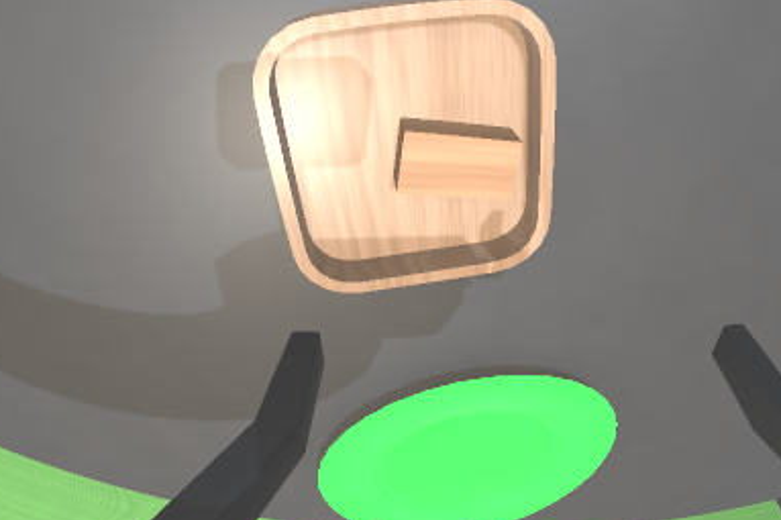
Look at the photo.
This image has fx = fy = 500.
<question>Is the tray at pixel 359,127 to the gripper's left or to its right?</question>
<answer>left</answer>
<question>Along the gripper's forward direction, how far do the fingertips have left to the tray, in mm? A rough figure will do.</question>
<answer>142</answer>
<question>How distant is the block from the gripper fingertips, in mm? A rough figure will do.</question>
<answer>130</answer>
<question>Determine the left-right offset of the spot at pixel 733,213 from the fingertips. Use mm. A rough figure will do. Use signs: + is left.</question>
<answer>-180</answer>
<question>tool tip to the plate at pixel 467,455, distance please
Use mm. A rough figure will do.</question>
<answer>319</answer>
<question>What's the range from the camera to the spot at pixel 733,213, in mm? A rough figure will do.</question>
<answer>288</answer>
